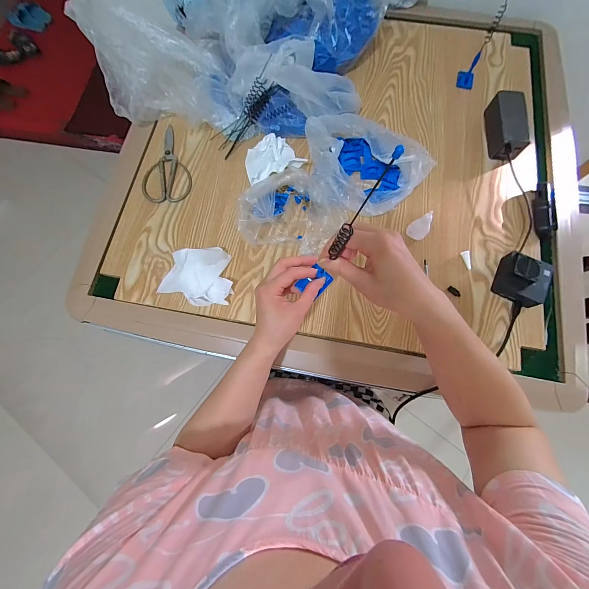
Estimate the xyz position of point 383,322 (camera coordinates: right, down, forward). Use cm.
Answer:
(15.6, 5.0, 51.3)

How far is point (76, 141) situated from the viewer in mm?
1636

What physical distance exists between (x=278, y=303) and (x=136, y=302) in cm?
31.6

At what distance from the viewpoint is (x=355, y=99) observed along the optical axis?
594mm

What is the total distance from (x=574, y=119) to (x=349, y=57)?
1098 millimetres

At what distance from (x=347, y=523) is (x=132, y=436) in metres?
1.377

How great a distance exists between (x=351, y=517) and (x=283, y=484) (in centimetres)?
6.4

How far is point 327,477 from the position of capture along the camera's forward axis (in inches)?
11.32

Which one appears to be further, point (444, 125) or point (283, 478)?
point (444, 125)

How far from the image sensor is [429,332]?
12.03 inches

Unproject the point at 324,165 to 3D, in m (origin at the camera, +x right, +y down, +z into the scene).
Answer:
(0.053, -0.226, 0.509)

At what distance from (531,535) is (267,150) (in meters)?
0.648

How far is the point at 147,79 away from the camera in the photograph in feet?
1.825

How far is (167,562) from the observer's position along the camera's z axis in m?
0.199

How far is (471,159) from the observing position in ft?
1.969

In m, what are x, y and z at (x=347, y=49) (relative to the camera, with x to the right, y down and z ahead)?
(0.111, -0.516, 0.613)

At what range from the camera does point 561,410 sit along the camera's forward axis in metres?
0.484

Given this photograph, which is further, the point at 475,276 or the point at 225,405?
the point at 475,276

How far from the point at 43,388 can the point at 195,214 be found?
55.26 inches

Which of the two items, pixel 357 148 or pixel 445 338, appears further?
pixel 357 148

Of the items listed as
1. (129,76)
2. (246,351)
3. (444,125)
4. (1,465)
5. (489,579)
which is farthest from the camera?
(1,465)

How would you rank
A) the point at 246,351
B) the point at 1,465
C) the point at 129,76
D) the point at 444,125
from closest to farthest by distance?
1. the point at 246,351
2. the point at 129,76
3. the point at 444,125
4. the point at 1,465

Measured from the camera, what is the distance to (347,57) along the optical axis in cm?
62.0
